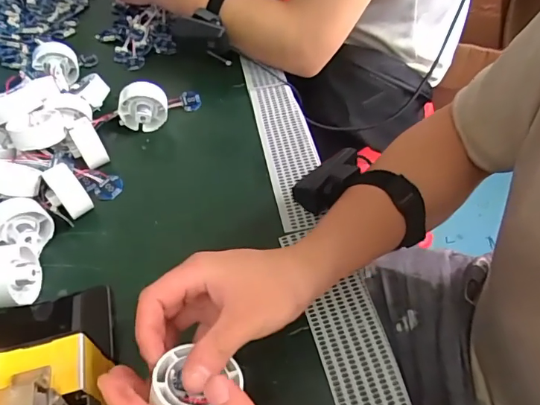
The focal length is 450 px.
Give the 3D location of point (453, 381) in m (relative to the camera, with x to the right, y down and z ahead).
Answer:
(0.191, 0.186, 0.466)

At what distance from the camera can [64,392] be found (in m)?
0.285

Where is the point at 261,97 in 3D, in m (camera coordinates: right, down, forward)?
(-0.011, -0.132, 0.565)

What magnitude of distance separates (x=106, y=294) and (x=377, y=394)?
24.5 cm

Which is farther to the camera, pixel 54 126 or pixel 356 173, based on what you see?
pixel 54 126

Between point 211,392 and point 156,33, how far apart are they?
0.553m

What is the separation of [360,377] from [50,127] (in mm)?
389

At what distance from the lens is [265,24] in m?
0.544

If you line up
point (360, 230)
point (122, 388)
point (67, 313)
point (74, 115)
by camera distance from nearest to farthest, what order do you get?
point (122, 388), point (360, 230), point (67, 313), point (74, 115)

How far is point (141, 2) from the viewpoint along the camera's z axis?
25.77 inches

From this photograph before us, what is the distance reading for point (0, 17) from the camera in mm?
691

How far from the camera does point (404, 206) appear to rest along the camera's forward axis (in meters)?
0.373

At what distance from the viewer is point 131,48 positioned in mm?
639

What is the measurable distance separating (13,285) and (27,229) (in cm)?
5.5

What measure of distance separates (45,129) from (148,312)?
28.2cm

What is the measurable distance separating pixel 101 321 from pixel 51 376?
0.101 meters

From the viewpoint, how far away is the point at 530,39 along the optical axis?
32.3 cm

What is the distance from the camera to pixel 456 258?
0.596 meters

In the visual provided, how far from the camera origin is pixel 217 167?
0.501m

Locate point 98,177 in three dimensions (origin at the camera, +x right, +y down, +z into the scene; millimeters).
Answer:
(-185, -27, 486)

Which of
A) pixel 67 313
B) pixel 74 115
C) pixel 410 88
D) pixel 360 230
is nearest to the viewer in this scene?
pixel 360 230

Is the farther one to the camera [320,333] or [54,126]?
[54,126]

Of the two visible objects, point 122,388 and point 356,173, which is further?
point 356,173
